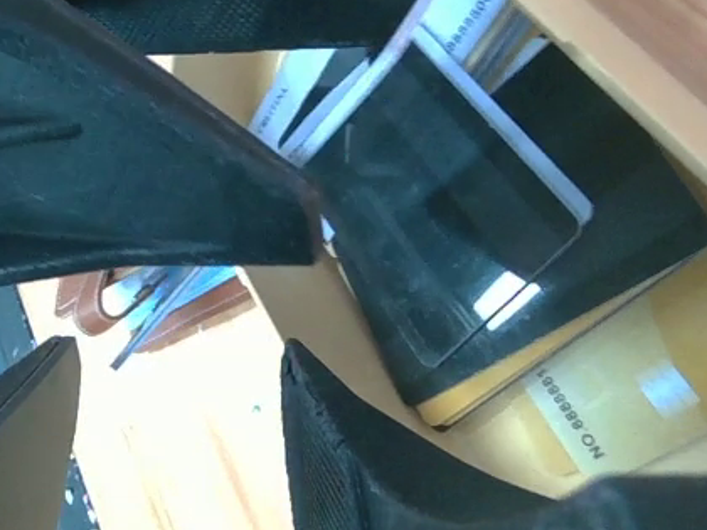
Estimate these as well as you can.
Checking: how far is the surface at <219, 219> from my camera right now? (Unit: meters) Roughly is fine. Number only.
0.10
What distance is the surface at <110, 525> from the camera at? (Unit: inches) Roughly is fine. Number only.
14
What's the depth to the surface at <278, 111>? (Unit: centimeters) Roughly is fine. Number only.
23
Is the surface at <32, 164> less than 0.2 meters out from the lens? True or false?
true
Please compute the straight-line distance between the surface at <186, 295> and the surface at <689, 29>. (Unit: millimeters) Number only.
182
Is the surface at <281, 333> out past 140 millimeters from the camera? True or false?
true
